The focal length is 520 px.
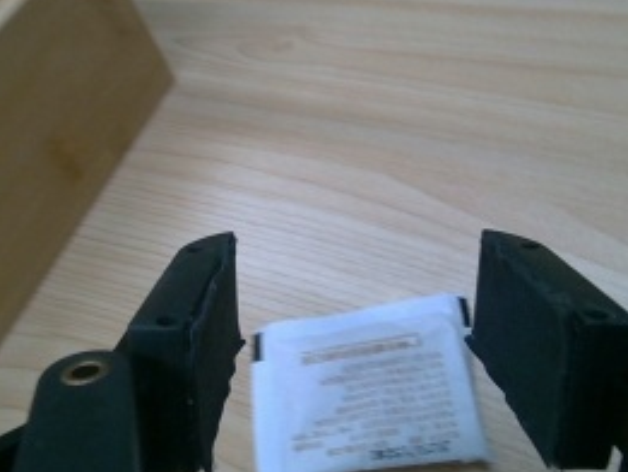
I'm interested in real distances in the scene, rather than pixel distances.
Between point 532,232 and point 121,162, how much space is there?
0.168 metres

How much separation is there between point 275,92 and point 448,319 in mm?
128

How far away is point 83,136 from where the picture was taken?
0.674 feet

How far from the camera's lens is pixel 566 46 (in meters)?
0.212

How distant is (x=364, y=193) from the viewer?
19.3 cm

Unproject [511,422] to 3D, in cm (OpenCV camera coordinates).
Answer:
(5.4, 5.1, 14.3)

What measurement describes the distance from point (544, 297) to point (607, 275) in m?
0.100

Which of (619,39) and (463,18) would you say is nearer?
(619,39)

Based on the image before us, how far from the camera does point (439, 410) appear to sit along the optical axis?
145mm

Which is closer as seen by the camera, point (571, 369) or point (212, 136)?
point (571, 369)

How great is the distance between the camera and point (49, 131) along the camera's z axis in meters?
0.190

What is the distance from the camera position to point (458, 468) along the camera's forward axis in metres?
0.140

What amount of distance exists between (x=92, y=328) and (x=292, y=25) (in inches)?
6.57

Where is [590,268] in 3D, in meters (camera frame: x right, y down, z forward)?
(0.086, 0.010, 0.162)

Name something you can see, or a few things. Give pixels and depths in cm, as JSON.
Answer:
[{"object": "packet", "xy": [364, 388], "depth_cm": 15.3}]

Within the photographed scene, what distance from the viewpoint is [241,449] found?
6.06 inches

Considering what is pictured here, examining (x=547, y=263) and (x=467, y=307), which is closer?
(x=547, y=263)

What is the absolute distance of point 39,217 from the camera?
0.638 feet
